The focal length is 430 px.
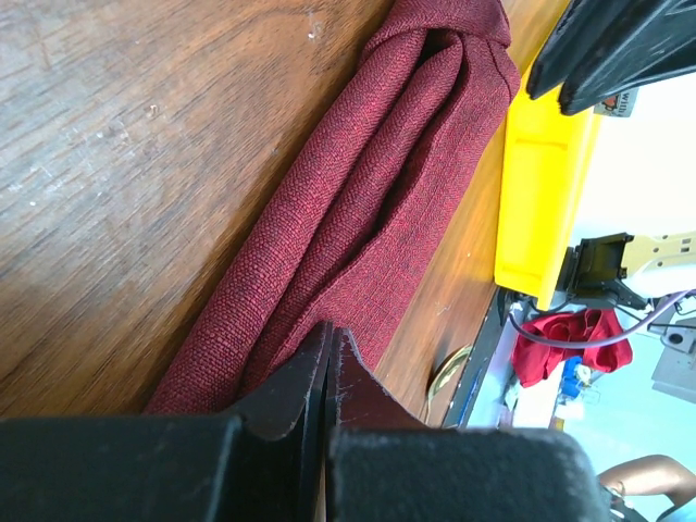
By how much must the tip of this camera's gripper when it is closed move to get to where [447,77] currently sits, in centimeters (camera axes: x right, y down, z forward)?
(4.1, -9.1, 0.2)

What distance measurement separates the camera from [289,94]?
0.116 meters

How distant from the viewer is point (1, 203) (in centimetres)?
6.5

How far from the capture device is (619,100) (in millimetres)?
397

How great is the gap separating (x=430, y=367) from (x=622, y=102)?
12.26 inches

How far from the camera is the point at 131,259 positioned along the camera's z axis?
87 millimetres

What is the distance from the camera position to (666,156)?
0.681 m

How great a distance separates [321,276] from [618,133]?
0.748 metres

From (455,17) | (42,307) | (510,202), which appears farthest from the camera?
(510,202)

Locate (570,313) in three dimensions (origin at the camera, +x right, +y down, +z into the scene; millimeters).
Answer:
(431, 99, 843)

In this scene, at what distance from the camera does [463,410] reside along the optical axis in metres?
0.486

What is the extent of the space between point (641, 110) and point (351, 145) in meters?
0.711

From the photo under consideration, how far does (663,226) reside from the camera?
2.591 ft

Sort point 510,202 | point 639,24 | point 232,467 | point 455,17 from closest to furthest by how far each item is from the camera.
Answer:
point 232,467, point 639,24, point 455,17, point 510,202

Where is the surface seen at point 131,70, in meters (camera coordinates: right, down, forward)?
(-0.041, -0.036, 0.077)

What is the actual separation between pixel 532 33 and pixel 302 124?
31.5 cm

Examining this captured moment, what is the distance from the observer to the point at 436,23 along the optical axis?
0.469 ft

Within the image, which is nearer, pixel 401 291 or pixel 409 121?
pixel 409 121

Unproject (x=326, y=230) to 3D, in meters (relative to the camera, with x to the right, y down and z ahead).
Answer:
(-0.008, -0.010, 0.126)

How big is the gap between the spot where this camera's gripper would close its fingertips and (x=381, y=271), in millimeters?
28

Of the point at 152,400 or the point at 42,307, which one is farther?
the point at 152,400

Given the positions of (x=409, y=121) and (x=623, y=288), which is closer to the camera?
(x=409, y=121)

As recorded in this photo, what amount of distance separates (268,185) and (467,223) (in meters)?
0.228

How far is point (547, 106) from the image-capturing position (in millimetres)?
318

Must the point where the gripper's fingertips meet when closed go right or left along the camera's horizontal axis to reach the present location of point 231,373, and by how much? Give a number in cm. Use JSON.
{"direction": "left", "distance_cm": 2.2}

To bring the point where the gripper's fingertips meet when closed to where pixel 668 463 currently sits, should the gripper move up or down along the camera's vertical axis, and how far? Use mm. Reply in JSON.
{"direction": "down", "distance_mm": 354}

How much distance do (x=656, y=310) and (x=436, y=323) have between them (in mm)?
341
